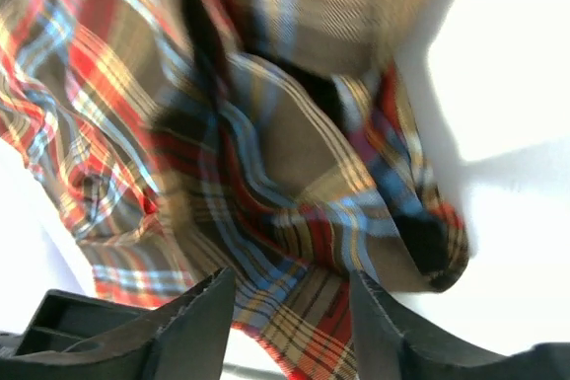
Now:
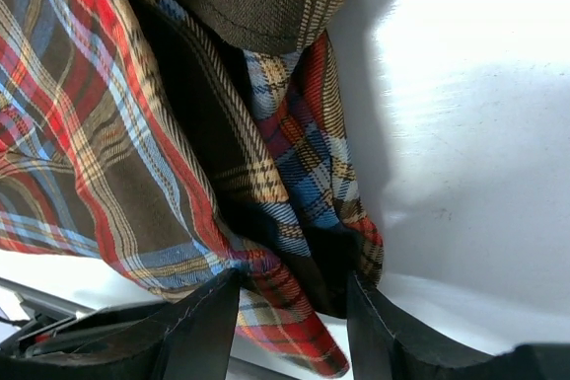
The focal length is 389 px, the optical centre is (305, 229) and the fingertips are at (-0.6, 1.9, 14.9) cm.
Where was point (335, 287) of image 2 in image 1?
[430, 272]
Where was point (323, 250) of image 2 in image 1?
[413, 237]
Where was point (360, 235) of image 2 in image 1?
[443, 221]
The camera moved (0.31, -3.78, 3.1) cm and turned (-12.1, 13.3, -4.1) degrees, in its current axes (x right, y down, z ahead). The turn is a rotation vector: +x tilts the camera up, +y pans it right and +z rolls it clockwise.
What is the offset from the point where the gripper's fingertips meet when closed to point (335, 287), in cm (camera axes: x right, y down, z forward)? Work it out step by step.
Same point in image 1: (430, 272)
Lens distortion: small
Without the rotation = (430, 272) rotated by (12.1, -13.3, 4.1) degrees = (335, 194)
Shift in y = 194 - 287 = -93 px
Pixels from centre = 194 - 229 = -35 px
Depth = (focal length * move down - pixels from centre * move ahead) / shift = (389 * (-3.78) - (-35) * 3.1) / (-93) = (-1470.42 - (-108.5)) / (-93) = -1361.92 / (-93) = 14.6 cm
Right of the camera = (x - centre x) * depth / focal length = (335 - 305) * 14.6 / 389 = 1.1 cm
Down from the camera = (y - centre y) * depth / focal length = (287 - 229) * 14.6 / 389 = 2.2 cm
From the fingertips = (right, down, depth) - fingertips = (1.1, 2.2, 14.6) - (-0.6, 1.9, 14.9) = (1.7, 0.3, -0.3) cm
Between the fingers? yes
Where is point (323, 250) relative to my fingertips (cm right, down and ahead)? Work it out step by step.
Same point in image 1: (413, 237)
Lens distortion: small
Without the rotation = (413, 237) rotated by (12.1, -13.3, 4.1) degrees = (323, 159)
Shift in y = 159 - 250 = -91 px
Pixels from centre = 159 - 229 = -70 px
Depth = (focal length * move down - pixels from centre * move ahead) / shift = (389 * (-3.78) - (-70) * 3.1) / (-91) = (-1470.42 - (-217)) / (-91) = -1253.42 / (-91) = 13.8 cm
Right of the camera = (x - centre x) * depth / focal length = (323 - 305) * 13.8 / 389 = 0.6 cm
Down from the camera = (y - centre y) * depth / focal length = (250 - 229) * 13.8 / 389 = 0.7 cm
From the fingertips = (right, down, depth) - fingertips = (0.6, 0.7, 13.8) - (-0.6, 1.9, 14.9) = (1.2, -1.2, -1.1) cm
Between the fingers? maybe
